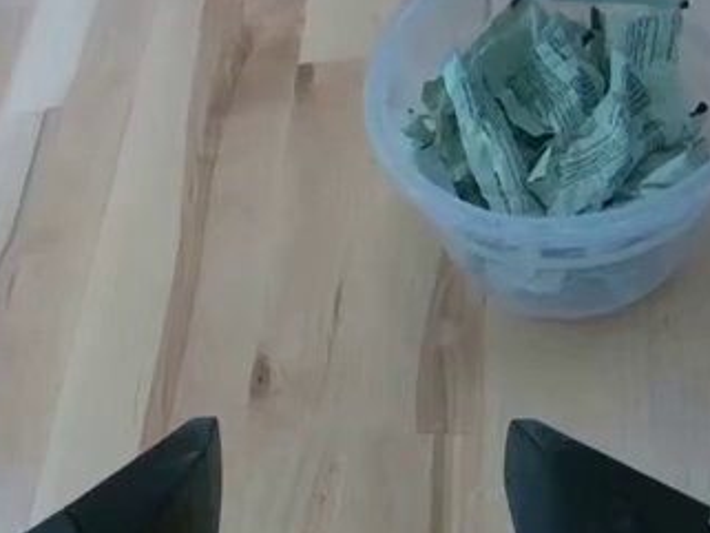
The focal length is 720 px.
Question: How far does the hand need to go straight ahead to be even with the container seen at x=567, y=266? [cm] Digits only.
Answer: 8.8

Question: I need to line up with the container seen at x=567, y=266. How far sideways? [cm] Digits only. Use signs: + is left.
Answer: -6.1

